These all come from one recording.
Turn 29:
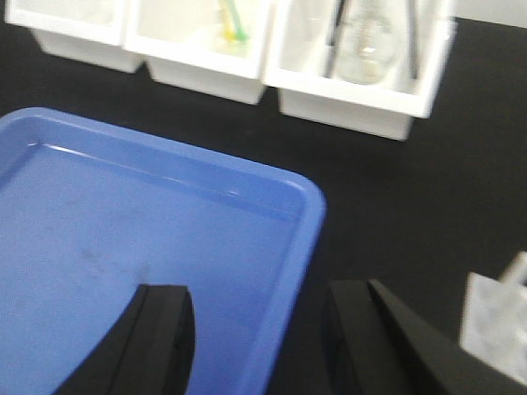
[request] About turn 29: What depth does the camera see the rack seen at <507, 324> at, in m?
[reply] 0.299 m
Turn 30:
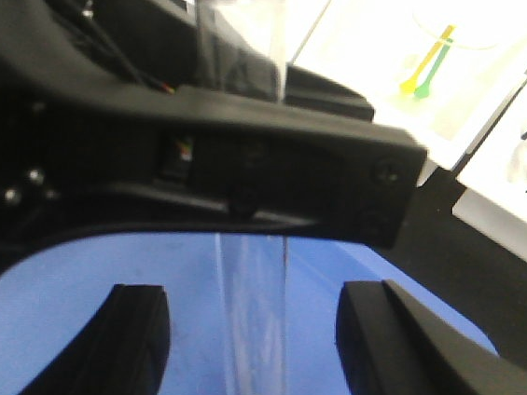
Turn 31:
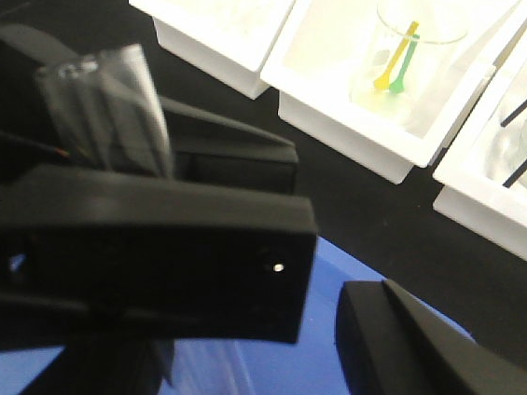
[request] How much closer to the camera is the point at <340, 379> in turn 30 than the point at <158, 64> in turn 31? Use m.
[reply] 0.184 m
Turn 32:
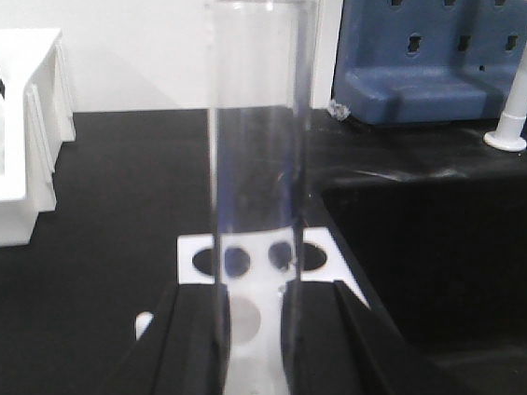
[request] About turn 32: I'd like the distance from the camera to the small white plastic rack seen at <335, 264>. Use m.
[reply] 0.192 m
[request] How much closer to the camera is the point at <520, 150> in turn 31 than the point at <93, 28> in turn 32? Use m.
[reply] 0.122 m
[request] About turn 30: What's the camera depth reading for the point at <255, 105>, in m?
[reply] 0.075 m
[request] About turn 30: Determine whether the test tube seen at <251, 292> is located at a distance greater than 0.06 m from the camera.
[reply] yes
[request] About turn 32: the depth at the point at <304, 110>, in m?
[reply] 0.088 m
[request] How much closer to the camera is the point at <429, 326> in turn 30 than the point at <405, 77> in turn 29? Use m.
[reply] 0.425 m
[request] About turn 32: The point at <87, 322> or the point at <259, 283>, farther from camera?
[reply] the point at <87, 322>
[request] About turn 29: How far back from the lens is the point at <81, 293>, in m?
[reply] 0.361 m
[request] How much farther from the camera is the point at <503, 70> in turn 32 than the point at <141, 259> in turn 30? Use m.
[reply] 0.292 m
